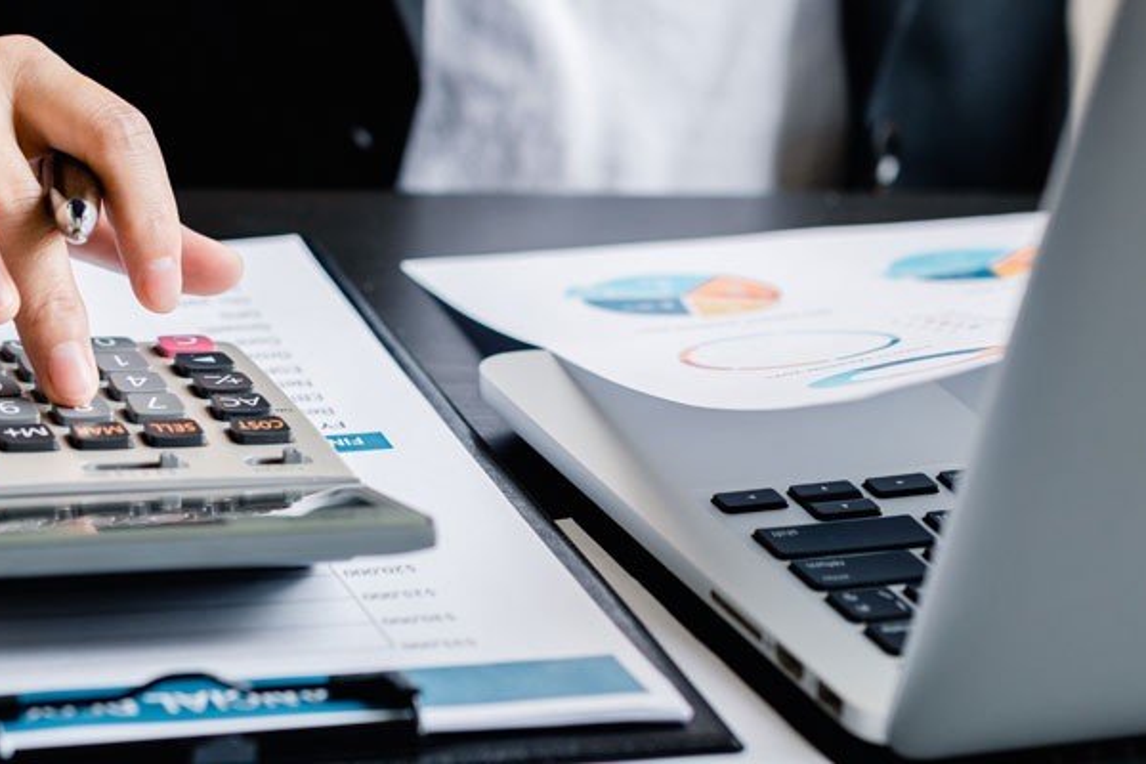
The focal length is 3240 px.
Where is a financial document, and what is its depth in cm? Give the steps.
Position in the image: (761, 306)
Edges: (407, 274), (1017, 300)
Apparent size = √((1017 − 407)² + (300 − 274)²) = 611 px
Physical size ≈ 19.0 cm
Distance from the camera = focal length × physical size / apparent size = 3240 × 19.0 / 611 = 100.8 cm
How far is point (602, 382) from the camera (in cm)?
87.7
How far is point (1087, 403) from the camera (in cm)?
65.2
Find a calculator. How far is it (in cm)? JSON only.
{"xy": [62, 466], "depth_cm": 76.8}
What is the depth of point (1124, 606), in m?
0.679
